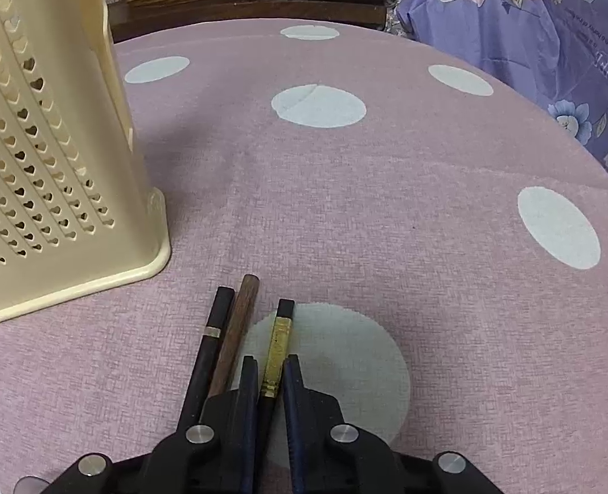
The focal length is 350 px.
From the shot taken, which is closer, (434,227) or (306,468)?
(306,468)

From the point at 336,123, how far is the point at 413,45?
0.783 feet

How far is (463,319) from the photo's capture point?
14.2 cm

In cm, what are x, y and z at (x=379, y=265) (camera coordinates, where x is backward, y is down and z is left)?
(-15.8, 0.8, -3.5)

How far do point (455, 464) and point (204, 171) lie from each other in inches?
7.46

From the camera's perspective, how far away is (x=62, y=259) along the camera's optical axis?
125mm

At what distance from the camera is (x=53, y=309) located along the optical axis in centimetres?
13.8

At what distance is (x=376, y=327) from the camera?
139mm

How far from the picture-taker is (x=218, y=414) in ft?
0.274

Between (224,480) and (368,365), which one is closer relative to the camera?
(224,480)

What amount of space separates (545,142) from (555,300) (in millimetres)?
174

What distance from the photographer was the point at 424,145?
222mm

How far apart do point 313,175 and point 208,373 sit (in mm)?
123

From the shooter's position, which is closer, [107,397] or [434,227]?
[107,397]

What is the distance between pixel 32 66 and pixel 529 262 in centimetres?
22.6

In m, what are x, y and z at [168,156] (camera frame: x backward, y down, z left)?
(-0.209, -0.060, 0.086)

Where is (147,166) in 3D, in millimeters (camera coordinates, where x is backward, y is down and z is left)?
(-204, -53, 98)

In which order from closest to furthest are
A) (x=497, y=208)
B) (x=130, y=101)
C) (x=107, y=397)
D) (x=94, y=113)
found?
(x=94, y=113)
(x=107, y=397)
(x=497, y=208)
(x=130, y=101)

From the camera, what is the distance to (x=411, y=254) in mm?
163

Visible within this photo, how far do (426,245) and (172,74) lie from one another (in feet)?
0.926

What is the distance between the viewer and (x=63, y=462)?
9.4cm

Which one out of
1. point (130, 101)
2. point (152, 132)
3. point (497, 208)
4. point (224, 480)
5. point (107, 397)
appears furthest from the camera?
point (130, 101)

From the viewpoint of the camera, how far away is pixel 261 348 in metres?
0.132
